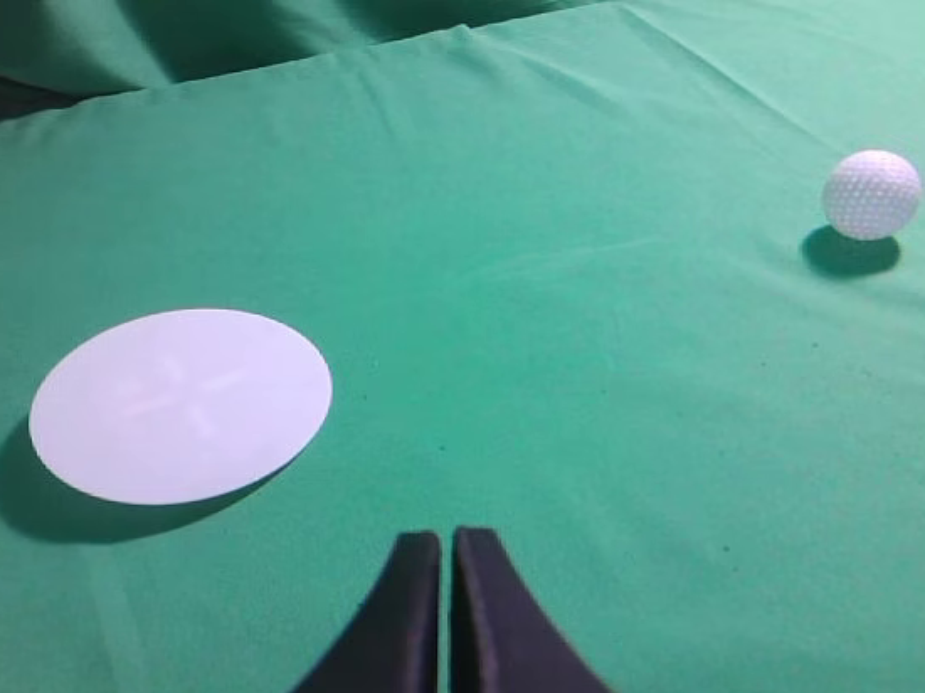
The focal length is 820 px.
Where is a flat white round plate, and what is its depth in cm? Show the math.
Pixel: (182, 406)
Opposite edges: (31, 434), (330, 378)
Span in pixels = sqrt((330 - 31)^2 + (434 - 378)^2) = 304 px
Real span: about 11.9 cm
Distance = focal length * real span / span in pixels = 820 * 11.9 / 304 = 32.1 cm
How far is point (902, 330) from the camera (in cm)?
34.1
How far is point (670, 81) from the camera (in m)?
0.557
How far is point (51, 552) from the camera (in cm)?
29.6
